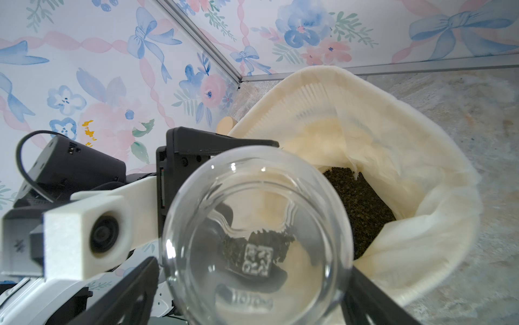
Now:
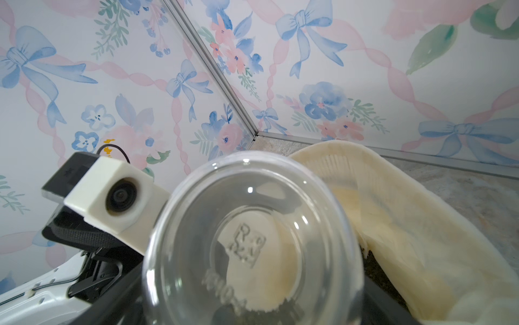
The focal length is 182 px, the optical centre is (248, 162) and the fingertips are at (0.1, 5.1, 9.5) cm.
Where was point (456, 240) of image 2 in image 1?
[422, 144]
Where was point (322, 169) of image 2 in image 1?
[300, 103]
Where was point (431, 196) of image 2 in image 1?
[401, 105]
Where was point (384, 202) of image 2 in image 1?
[363, 123]
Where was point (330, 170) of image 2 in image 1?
[309, 102]
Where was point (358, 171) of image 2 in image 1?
[335, 96]
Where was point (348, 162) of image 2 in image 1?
[324, 88]
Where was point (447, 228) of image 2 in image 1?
[415, 135]
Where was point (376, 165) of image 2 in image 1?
[350, 86]
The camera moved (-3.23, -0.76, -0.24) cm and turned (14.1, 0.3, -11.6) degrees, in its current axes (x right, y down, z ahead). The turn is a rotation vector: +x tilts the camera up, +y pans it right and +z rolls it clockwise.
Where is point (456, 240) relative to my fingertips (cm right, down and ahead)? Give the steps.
Same point in image 1: (422, 144)
Lens distortion: small
Corrected for the turn = (422, 144) rotated by (-14.1, -0.3, 11.6) degrees = (421, 225)
Parallax in x = 421 - 456 = -35 px
Pixels from centre = 421 - 248 = 173 px
Depth = (focal length * move right - pixels from centre * move ahead) / parallax = (182 * (-3.23) - 173 * (-0.24)) / (-35) = (-587.86 - (-41.52)) / (-35) = -546.34 / (-35) = 15.6 cm
Right of the camera: about 17.9 cm
Down from the camera: about 6.2 cm
From the fingertips = (right, down, depth) - fingertips = (17.9, 6.2, 15.6) - (0.1, 5.1, 9.5) = (17.8, 1.1, 6.1) cm
Is that point where the fingertips would close? no
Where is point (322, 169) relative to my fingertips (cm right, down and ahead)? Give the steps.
Same point in image 1: (300, 103)
Lens distortion: small
Corrected for the turn = (300, 103) rotated by (-14.1, -0.3, 11.6) degrees = (303, 160)
Parallax in x = 303 - 322 = -19 px
Pixels from centre = 303 - 248 = 55 px
Depth = (focal length * move right - pixels from centre * move ahead) / parallax = (182 * (-3.23) - 55 * (-0.24)) / (-19) = (-587.86 - (-13.2)) / (-19) = -574.66 / (-19) = 30.2 cm
Right of the camera: about 12.3 cm
Down from the camera: about 1.0 cm
From the fingertips = (right, down, depth) - fingertips = (12.3, 1.0, 30.2) - (0.1, 5.1, 9.5) = (12.2, -4.1, 20.7) cm
Is that point where the fingertips would close? no
